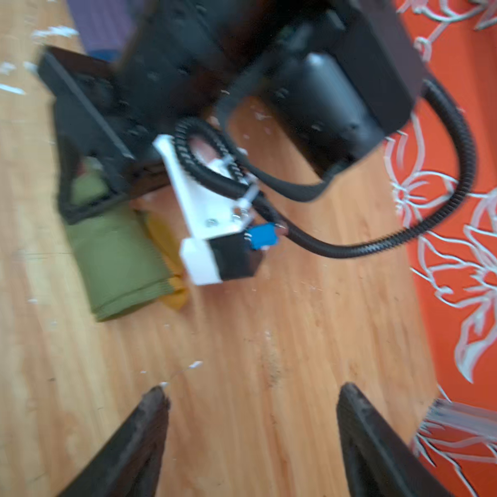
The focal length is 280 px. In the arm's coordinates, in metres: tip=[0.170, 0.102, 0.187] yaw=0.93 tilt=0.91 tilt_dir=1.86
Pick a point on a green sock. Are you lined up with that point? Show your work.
Green sock: pixel (119, 261)
Spot straight below the gripper: (119, 344)
Gap right in the picture ≈ -0.016 m
Gap up in the picture ≈ 0.059 m
Picture right, in the arm's axes = (cos(yaw), sin(yaw)) = (cos(0.93), sin(0.93)) = (0.598, 0.802)
Picture up, in the arm's axes = (-sin(yaw), cos(yaw)) = (-0.802, 0.598)
Move = gap right · picture right + gap up · picture up = -0.016 · (0.598, 0.802) + 0.059 · (-0.802, 0.598) = (-0.057, 0.022) m
Target = tip + move = (0.170, 0.102) + (-0.057, 0.022) = (0.113, 0.124) m
Distance to move = √((-0.057)² + 0.022²) = 0.061 m
Lined up (within 0.02 m)? 0.061 ≥ 0.02, so no
